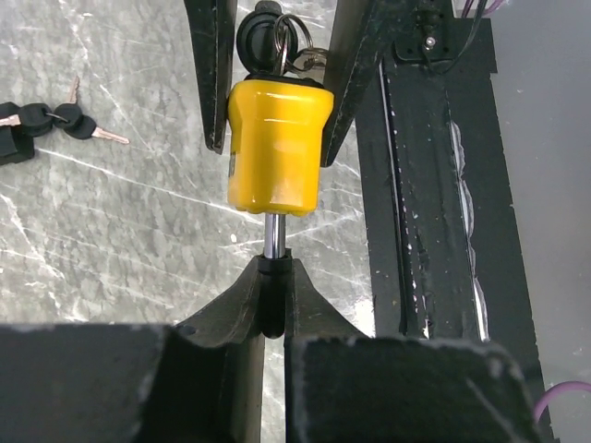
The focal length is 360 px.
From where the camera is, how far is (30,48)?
377 mm

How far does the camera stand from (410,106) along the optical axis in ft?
1.260

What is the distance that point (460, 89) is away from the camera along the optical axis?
0.387m

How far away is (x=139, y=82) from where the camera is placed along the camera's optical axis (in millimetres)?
377

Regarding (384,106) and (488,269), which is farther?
(384,106)

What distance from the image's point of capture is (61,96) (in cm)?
37.2

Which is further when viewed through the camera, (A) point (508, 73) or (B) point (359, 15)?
(A) point (508, 73)

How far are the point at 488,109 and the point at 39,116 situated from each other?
0.455 meters

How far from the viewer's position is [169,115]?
0.374m

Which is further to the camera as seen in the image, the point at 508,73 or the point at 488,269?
the point at 508,73

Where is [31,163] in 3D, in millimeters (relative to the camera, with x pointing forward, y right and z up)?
(361, -265, 61)

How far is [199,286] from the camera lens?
1.157ft

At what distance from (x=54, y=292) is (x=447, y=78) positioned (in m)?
0.458

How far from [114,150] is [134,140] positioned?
2.2 cm

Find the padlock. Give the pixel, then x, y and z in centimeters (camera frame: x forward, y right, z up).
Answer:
(277, 148), at (9.8, -0.5, 2.0)

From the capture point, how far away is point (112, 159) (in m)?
0.365

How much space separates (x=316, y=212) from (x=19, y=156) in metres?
0.293

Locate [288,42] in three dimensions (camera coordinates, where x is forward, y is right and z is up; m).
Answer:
(0.126, -0.002, 0.064)
